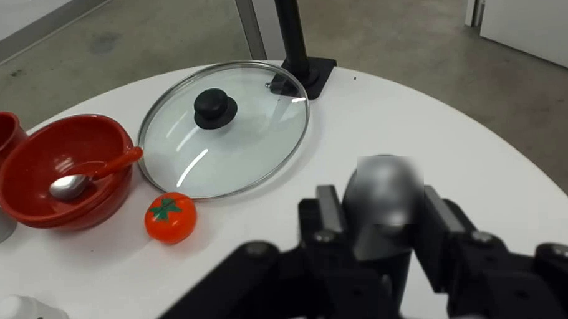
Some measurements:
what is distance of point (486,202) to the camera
Roughly 0.50 meters.

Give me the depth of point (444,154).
Roughly 0.56 meters.

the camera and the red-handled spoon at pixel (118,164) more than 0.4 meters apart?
Yes.

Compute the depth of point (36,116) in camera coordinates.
Roughly 2.15 meters.

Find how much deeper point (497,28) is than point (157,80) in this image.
Roughly 1.11 meters.

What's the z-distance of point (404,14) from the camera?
Roughly 2.15 meters.

